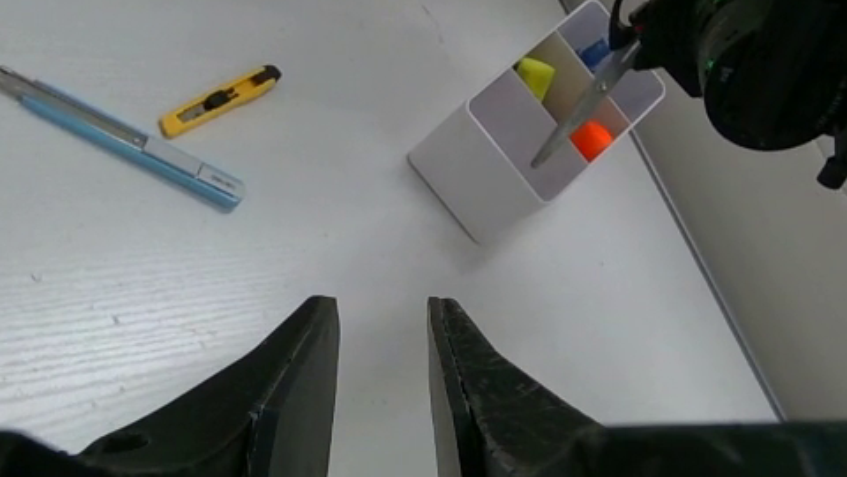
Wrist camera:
**Question:** Which is closer, the yellow-black cutter at <217, 101> or the orange cap at <595, 138>, to the gripper fingertips?
**Answer:** the yellow-black cutter

**Question:** Left/right offset of the blue pen at <122, 138> with respect to the end effector?
**Answer:** 14.9 cm left

**Question:** how far r the fingers from the yellow pen at <535, 73>
**Answer:** about 39.1 cm

**Question:** Give me the side offset to the box at <500, 163>, measured from the fingertips.
**Answer:** 7.2 cm right

